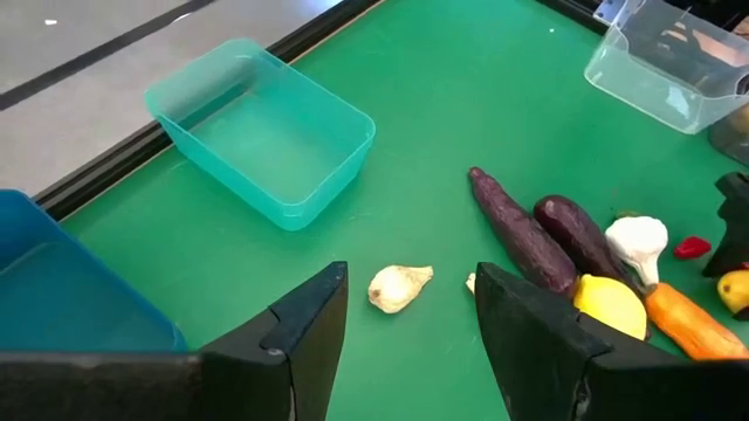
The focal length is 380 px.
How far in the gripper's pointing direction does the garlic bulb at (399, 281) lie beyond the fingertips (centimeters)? 18.3 centimeters.
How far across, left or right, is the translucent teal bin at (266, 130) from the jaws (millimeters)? 131 millimeters to the left.
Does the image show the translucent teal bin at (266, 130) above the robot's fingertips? Yes.
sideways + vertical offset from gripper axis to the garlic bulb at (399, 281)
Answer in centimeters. 0.7 centimeters to the right, 10.6 centimeters down.
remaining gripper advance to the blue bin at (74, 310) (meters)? 0.149 meters.
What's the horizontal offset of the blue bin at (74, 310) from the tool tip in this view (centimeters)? 24.5 centimeters to the left.
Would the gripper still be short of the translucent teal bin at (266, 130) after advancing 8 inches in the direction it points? Yes.
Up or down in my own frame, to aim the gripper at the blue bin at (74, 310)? Down.
